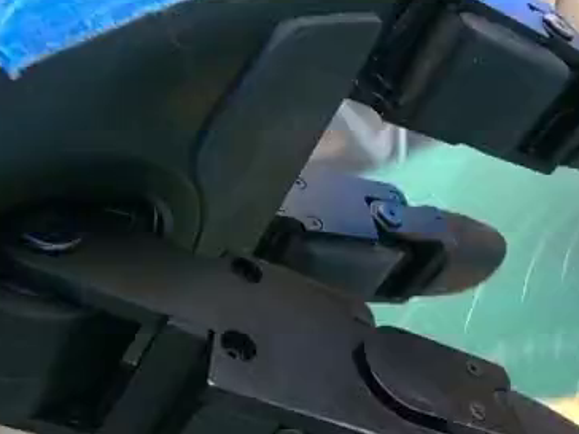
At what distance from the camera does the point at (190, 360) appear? About 6.4 centimetres
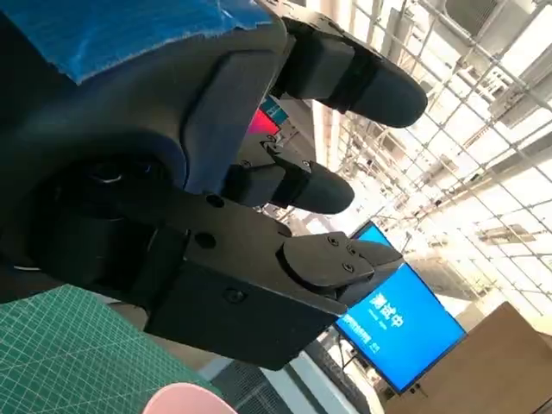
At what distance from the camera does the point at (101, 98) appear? About 5.1 centimetres
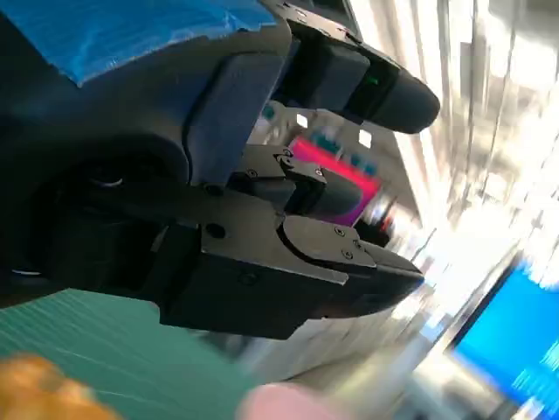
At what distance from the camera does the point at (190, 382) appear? About 38.4 centimetres
